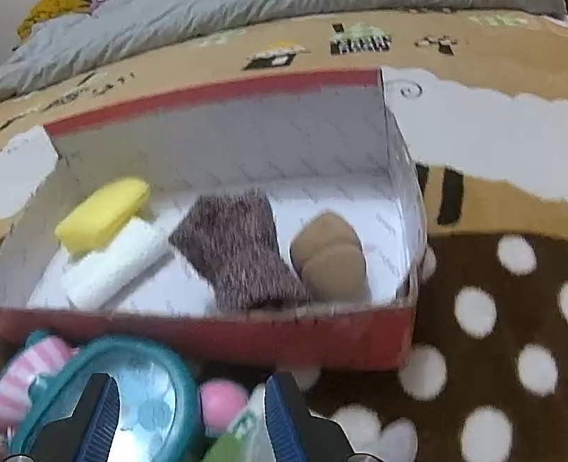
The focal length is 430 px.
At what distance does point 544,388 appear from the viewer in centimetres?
17.9

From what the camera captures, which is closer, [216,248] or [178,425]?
[178,425]

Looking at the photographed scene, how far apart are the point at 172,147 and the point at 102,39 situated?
84.0 cm

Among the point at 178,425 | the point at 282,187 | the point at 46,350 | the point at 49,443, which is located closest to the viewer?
the point at 49,443

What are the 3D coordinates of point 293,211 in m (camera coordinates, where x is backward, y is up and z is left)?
(-0.306, 0.014, -0.007)

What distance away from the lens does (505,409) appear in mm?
176

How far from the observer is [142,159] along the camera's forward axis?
33.7cm

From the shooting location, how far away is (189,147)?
327 mm

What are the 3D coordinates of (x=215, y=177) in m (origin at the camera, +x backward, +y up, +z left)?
(-0.345, 0.043, 0.054)

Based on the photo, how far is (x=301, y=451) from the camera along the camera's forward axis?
8.4 centimetres

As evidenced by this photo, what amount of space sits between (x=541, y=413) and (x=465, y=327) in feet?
0.212

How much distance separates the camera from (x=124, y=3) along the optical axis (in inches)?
50.96

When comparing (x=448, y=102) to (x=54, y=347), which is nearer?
(x=54, y=347)

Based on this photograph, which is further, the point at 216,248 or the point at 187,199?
the point at 187,199

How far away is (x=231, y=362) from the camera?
21.9 centimetres

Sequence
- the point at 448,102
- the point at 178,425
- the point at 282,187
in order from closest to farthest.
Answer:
the point at 178,425, the point at 282,187, the point at 448,102

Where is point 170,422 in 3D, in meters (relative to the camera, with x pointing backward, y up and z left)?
(-0.185, -0.091, 0.052)

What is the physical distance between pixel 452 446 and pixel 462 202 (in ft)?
0.548

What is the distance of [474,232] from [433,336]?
3.20 inches

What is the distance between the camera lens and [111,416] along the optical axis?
0.100 metres

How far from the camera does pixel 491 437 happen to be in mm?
168

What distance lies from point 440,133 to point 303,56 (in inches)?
13.13

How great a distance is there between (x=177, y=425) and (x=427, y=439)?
4.53 inches
